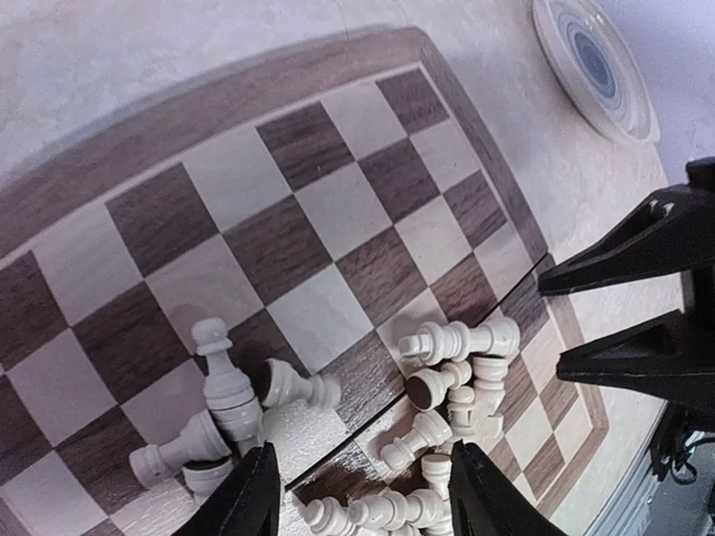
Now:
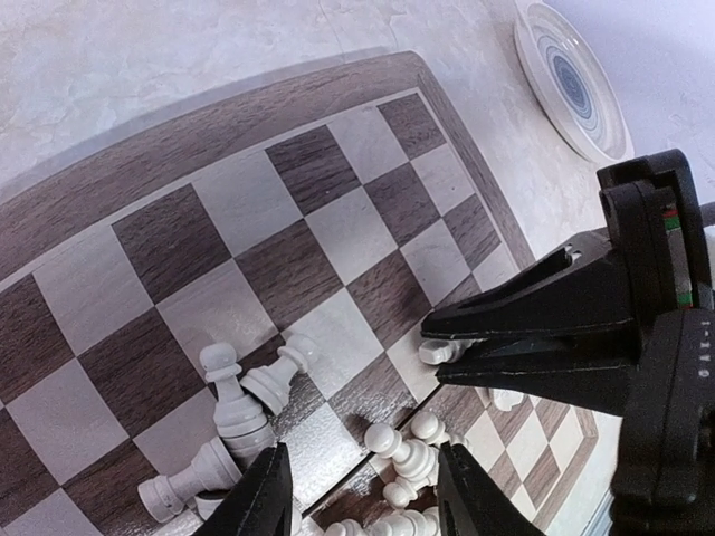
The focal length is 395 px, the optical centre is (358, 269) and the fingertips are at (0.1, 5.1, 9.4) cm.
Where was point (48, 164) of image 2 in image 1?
[52, 147]
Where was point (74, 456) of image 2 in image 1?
[66, 420]
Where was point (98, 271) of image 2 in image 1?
[92, 247]
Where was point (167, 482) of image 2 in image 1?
[156, 452]
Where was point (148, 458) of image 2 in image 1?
[134, 424]
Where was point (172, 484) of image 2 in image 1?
[161, 453]
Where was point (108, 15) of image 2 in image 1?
[111, 3]
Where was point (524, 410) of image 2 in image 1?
[527, 396]
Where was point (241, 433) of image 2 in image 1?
[229, 406]
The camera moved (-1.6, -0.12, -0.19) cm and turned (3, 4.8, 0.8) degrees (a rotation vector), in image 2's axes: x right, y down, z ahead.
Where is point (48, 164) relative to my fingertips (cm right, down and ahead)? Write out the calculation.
In image 1: (52, 147)
Lens distortion: too large to triangulate
Depth by eye ≈ 11.7 cm
Right of the camera ≈ -12.1 cm
Down from the camera ≈ -4.1 cm
Offset = (right, down, depth) - fingertips = (-12.1, -4.1, 11.7) - (0.1, 5.1, 9.4) = (-12.2, -9.2, 2.3) cm
Would closing now pinch that exact spot? no
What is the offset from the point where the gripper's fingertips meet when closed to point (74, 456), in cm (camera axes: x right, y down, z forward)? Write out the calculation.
In image 1: (66, 420)
Lens distortion: too large to triangulate
Depth by eye ≈ 8.9 cm
Right of the camera ≈ -8.6 cm
Down from the camera ≈ 5.7 cm
Offset = (right, down, depth) - fingertips = (-8.6, 5.7, 8.9) - (0.1, 5.1, 9.4) = (-8.7, 0.6, -0.5) cm
Would closing now pinch that exact spot? no
